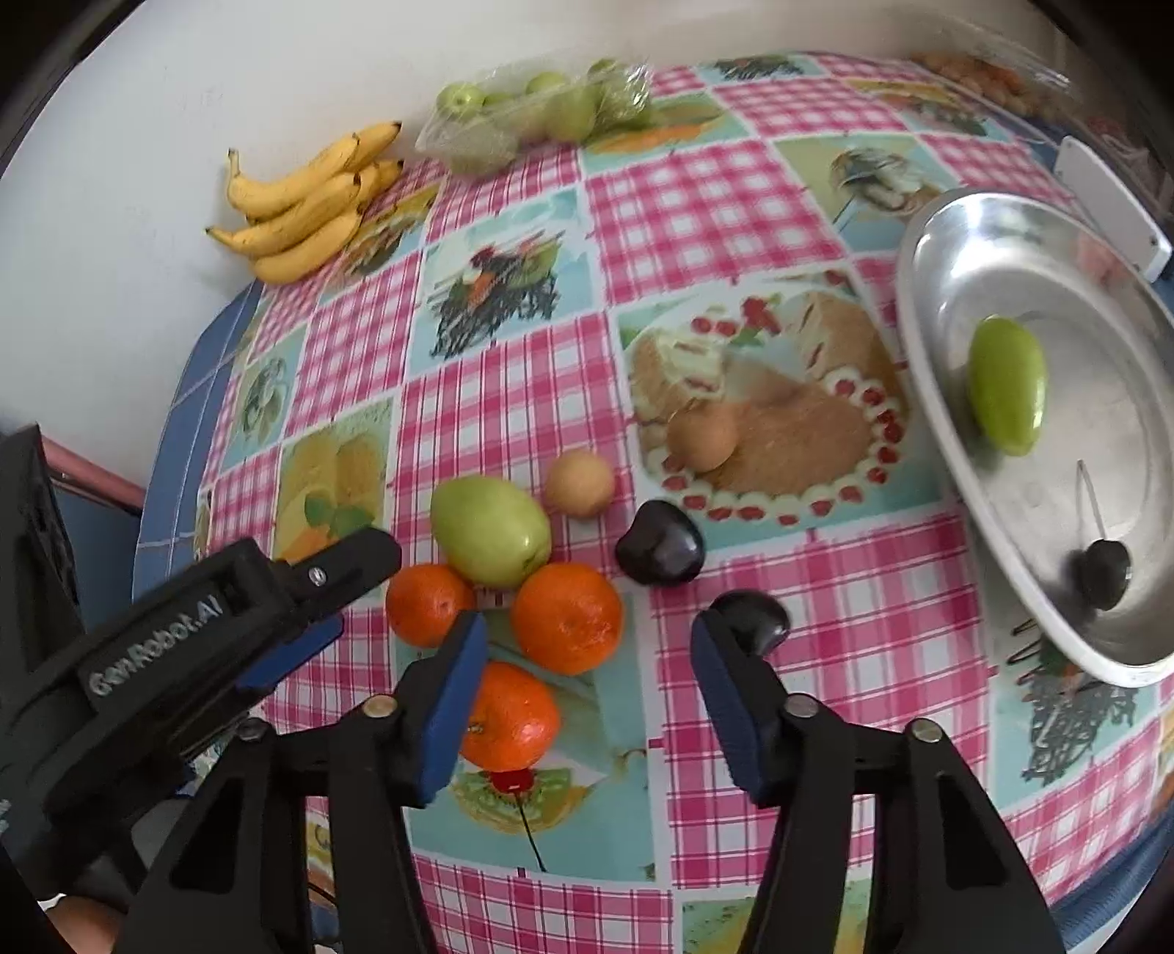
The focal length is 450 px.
the dark cherry at (662, 548) how wide
Measure in centimeters. Digits only.
2.7
Find the distance between the dark cherry at (662, 548) and the camera. Measure in centimeters. Digits only.
14.0
Where along the depth axis is the green fruit at (491, 528), counting from the camera? Measure in centimeters. Digits only.
15.0
How far does the dark cherry at (662, 548) sit from the green fruit at (491, 528)? Measure in centimeters. Digits only.
5.7
